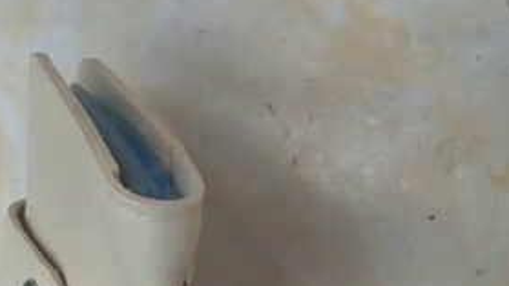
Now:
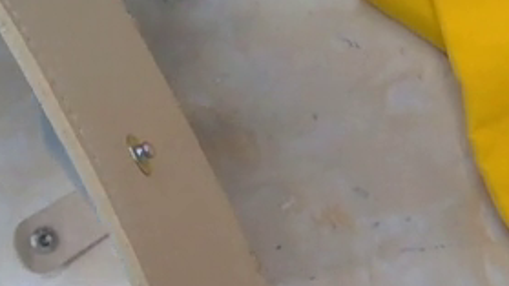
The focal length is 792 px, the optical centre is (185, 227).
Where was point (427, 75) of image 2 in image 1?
out of view
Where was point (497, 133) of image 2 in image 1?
out of view
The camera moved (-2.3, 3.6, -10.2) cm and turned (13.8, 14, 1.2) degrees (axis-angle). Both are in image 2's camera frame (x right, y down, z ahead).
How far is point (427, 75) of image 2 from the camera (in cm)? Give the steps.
Same point in image 1: out of view, so can't triangulate
Depth by eye ≈ 30.1 cm
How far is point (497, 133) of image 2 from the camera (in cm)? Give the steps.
Same point in image 1: out of view, so can't triangulate
Depth by eye ≈ 27.1 cm
